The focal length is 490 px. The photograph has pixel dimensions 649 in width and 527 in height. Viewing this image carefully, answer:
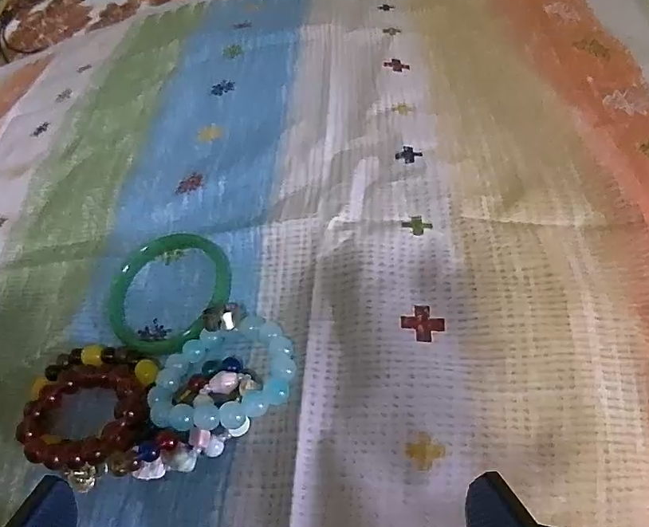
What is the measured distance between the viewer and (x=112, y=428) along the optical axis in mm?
202

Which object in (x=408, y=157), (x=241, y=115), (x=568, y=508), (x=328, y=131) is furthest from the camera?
(x=241, y=115)

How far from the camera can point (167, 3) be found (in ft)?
1.848

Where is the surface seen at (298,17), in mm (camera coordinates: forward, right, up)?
(449, -20, 249)

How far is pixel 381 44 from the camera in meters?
0.388

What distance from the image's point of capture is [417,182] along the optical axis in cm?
27.6

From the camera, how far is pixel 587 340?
202mm

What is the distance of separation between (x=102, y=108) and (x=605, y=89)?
1.419 ft

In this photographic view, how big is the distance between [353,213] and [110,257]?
15.4 cm

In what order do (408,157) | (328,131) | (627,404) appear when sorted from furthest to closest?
(328,131)
(408,157)
(627,404)

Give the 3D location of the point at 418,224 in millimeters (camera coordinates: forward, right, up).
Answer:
(256, 49, 21)

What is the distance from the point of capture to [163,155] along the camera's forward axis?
345 millimetres

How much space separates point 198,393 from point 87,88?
0.386m

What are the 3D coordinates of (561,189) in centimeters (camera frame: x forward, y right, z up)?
(25.9, 13.6, 4.7)

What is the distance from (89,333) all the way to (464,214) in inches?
8.65

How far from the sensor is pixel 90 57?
50.6 cm

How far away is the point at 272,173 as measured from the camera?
305mm

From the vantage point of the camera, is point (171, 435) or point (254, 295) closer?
point (171, 435)

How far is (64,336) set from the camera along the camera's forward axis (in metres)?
0.260

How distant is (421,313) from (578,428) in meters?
0.089

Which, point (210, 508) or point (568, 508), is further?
point (210, 508)

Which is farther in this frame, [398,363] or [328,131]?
[328,131]

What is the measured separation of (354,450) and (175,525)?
0.280ft
